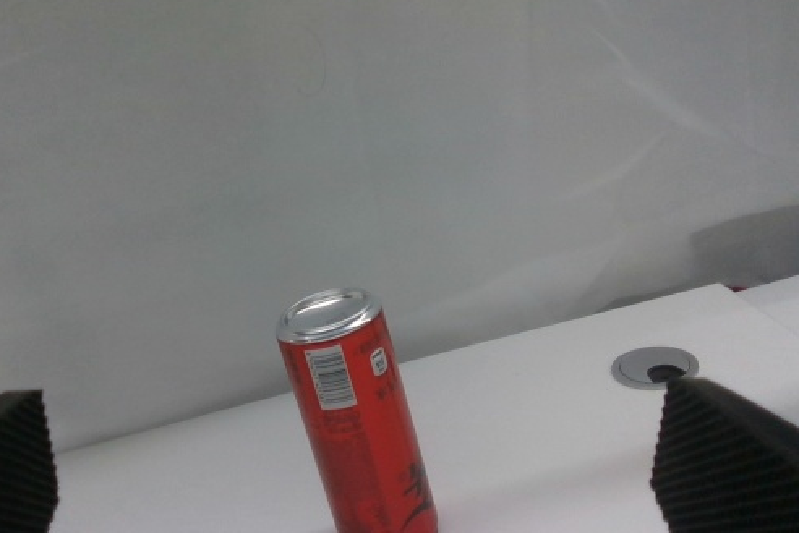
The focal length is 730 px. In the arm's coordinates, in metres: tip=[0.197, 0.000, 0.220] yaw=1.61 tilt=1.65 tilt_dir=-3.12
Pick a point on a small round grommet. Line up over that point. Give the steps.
Small round grommet: pixel (653, 366)
Spot straight below the gripper: below the picture
Offset right in the picture ~ 0.168 m
Offset up in the picture ~ 0.355 m
Picture right, in the arm's axes = (cos(yaw), sin(yaw)) = (cos(1.61), sin(1.61)) = (-0.039, 0.999)
Picture up, in the arm's axes = (-sin(yaw), cos(yaw)) = (-0.999, -0.039)
Move = offset right * picture right + offset up * picture up = 0.168 * (-0.039, 0.999) + 0.355 * (-0.999, -0.039) = (-0.361, 0.154) m
Target = tip + move = (0.197, 0.000) + (-0.361, 0.154) = (-0.164, 0.154) m
Distance to move = sqrt((-0.361)**2 + 0.154**2) = 0.392 m
Lined up before moving (within 0.02 m)? 0.392 >= 0.02, so no
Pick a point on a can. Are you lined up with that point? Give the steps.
Can: pixel (357, 412)
Spot straight below the gripper: below the picture
Offset right in the picture ~ -0.020 m
Offset up in the picture ~ 0.206 m
Picture right, in the arm's axes = (cos(yaw), sin(yaw)) = (cos(1.61), sin(1.61)) = (-0.039, 0.999)
Picture up, in the arm's axes = (-sin(yaw), cos(yaw)) = (-0.999, -0.039)
Move = offset right * picture right + offset up * picture up = -0.020 * (-0.039, 0.999) + 0.206 * (-0.999, -0.039) = (-0.205, -0.028) m
Target = tip + move = (0.197, 0.000) + (-0.205, -0.028) = (-0.008, -0.028) m
Distance to move = sqrt((-0.205)**2 + (-0.028)**2) = 0.207 m
Lined up (within 0.02 m)? 0.207 >= 0.02, so no
